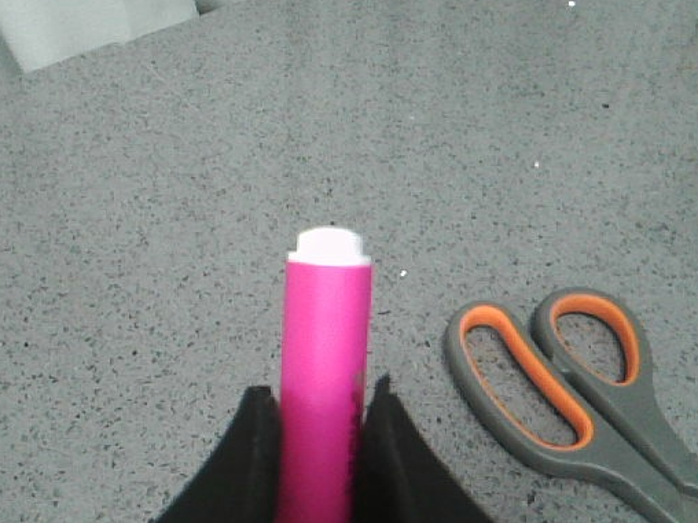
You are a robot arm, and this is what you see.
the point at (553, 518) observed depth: 229 millimetres.
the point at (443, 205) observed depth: 336 millimetres.
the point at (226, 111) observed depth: 393 millimetres.
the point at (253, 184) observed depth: 348 millimetres.
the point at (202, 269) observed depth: 306 millimetres.
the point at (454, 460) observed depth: 244 millimetres.
